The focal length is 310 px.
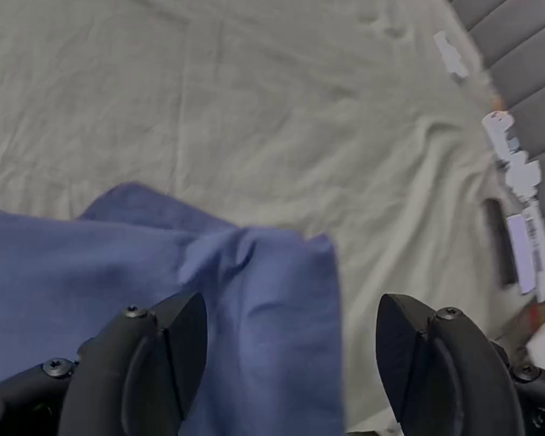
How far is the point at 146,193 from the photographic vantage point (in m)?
0.196

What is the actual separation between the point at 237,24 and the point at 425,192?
30.3 cm

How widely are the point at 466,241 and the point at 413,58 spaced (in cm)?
33.4

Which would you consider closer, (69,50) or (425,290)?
(69,50)

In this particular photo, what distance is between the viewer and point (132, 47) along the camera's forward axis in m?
0.213

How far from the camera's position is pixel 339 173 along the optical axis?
0.955 ft

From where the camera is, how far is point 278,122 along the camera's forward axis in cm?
27.0

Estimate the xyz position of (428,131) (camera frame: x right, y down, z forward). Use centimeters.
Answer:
(23.3, -12.3, 40.5)

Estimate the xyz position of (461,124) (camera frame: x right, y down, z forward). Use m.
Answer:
(0.356, -0.163, 0.482)

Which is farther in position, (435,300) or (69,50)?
(435,300)

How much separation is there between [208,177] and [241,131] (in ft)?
0.171

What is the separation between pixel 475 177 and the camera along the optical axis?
442 millimetres

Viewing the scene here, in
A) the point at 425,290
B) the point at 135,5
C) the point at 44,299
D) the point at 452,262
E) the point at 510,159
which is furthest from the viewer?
the point at 510,159

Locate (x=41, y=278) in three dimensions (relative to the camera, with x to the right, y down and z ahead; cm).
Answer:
(-13.7, 4.2, 15.0)

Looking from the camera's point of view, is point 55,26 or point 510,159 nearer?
point 55,26

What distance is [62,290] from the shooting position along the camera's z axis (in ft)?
0.507

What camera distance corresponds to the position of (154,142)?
20.8 cm

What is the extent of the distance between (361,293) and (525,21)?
0.939 m

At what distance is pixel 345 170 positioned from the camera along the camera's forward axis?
0.972 feet

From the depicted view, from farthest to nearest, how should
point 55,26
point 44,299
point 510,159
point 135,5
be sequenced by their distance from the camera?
1. point 510,159
2. point 135,5
3. point 55,26
4. point 44,299

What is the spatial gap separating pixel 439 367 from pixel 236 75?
269mm

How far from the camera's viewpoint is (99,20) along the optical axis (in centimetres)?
20.1

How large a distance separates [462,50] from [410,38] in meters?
0.323
